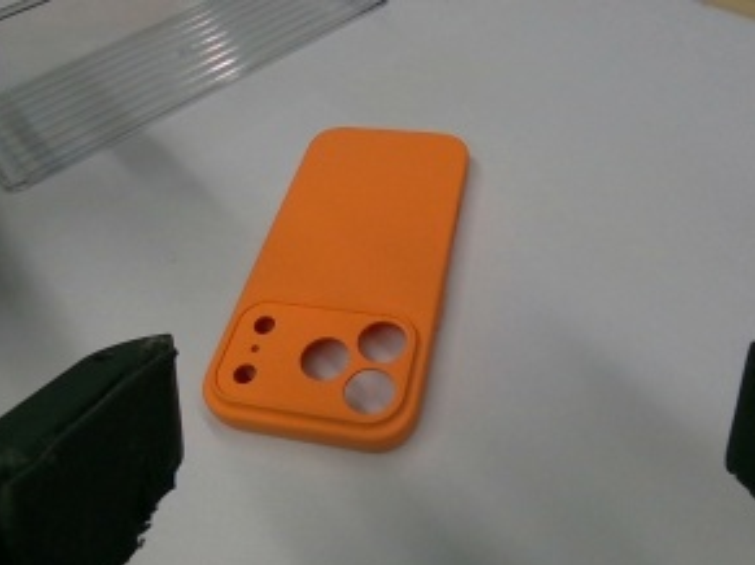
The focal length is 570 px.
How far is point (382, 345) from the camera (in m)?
0.20
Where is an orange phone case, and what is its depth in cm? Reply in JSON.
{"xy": [317, 369], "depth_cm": 19.5}
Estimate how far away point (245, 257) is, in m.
0.24
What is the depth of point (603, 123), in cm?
27.5
